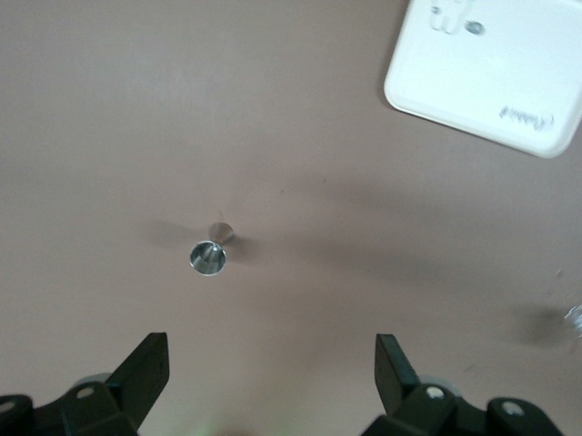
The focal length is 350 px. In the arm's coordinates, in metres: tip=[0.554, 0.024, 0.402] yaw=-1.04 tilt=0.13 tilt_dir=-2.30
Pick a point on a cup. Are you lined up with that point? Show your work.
Cup: at (208, 256)
Going straight down, the gripper lands at: (277, 207)
Gap right in the picture ~ -0.093 m
Gap up in the picture ~ -0.048 m
Picture right, in the arm's axes = (cos(yaw), sin(yaw)) = (cos(-1.04), sin(-1.04)) = (0.506, -0.862)
Picture up, in the arm's axes = (-sin(yaw), cos(yaw)) = (0.862, 0.506)
Move = gap right * picture right + gap up * picture up = -0.093 * (0.506, -0.862) + (-0.048) * (0.862, 0.506) = (-0.088, 0.056) m
Goal = tip + move = (0.554, 0.024) + (-0.088, 0.056) = (0.466, 0.080) m
Distance to move = sqrt((-0.088)**2 + 0.056**2) = 0.104 m
Lined up (within 0.02 m)? 0.104 >= 0.02, so no
